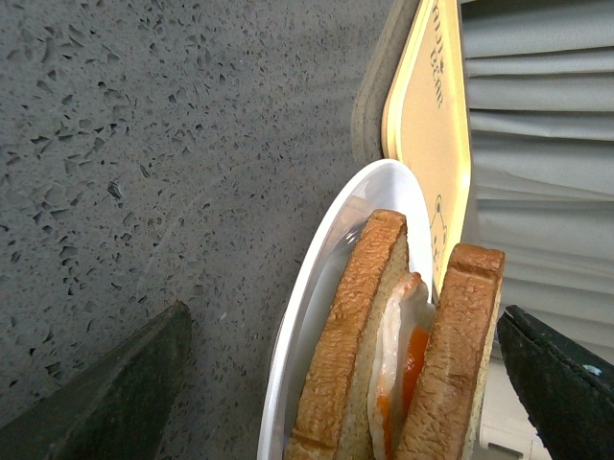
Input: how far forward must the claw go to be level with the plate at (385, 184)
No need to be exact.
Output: 8 cm
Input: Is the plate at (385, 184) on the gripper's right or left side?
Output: Right
